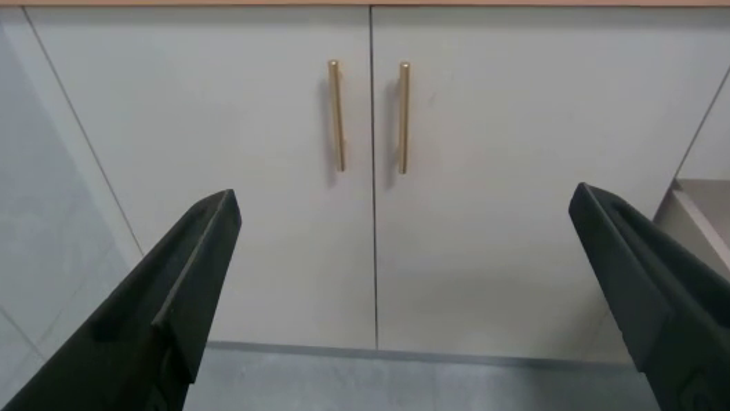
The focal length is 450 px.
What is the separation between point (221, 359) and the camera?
0.973 metres

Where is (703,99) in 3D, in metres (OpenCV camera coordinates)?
(0.389, -0.122, 0.508)

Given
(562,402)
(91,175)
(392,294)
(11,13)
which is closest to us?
(11,13)

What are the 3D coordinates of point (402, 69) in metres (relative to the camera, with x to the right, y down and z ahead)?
(0.040, -0.146, 0.489)

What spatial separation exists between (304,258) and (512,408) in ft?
1.750

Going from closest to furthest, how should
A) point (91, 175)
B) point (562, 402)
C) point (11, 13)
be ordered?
point (11, 13) < point (91, 175) < point (562, 402)

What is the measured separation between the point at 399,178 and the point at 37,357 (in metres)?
0.548

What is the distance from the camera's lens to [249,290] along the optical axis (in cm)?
78.7

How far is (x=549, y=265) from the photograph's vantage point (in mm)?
696

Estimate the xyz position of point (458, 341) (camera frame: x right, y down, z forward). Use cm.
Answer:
(17.8, 25.9, 84.3)

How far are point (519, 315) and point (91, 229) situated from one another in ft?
2.328

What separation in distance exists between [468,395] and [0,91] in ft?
2.976

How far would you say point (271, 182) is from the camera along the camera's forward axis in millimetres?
637

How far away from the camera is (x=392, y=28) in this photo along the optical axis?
48.7 cm

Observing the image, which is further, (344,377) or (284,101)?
(344,377)

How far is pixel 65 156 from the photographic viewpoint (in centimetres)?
62.9

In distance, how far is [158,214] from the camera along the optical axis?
27.30 inches

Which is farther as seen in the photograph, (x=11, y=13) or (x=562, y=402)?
(x=562, y=402)

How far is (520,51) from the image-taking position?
0.492m

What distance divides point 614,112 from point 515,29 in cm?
16.4

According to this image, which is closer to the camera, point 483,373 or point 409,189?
point 409,189

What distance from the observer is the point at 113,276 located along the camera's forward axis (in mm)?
738

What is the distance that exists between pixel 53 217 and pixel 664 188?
82.6 cm
